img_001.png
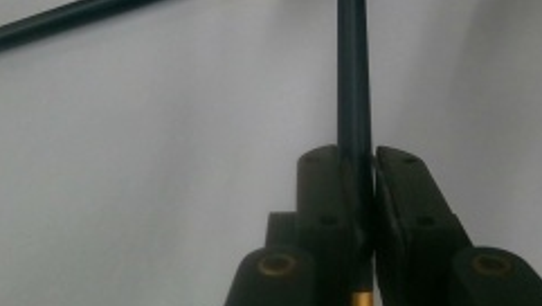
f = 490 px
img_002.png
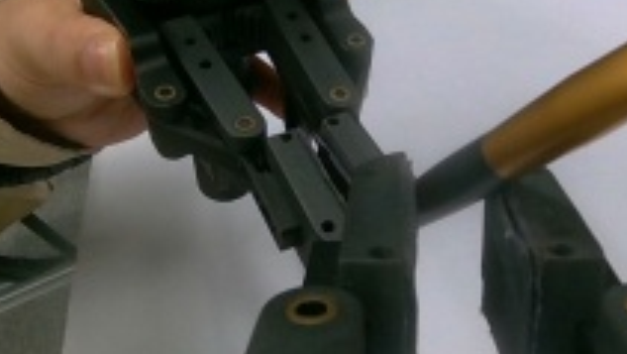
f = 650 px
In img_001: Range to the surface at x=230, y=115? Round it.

~17 cm.

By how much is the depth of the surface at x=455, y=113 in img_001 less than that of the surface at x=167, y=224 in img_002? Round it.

17 cm.

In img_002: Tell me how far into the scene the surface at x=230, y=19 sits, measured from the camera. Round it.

~20 cm.

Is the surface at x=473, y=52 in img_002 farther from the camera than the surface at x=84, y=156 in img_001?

Yes.

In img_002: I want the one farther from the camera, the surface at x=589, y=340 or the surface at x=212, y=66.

The surface at x=212, y=66.

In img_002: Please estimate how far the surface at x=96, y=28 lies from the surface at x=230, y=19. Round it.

~4 cm.

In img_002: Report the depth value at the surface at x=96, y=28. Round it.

~18 cm.

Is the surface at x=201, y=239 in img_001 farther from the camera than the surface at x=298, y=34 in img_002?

No.

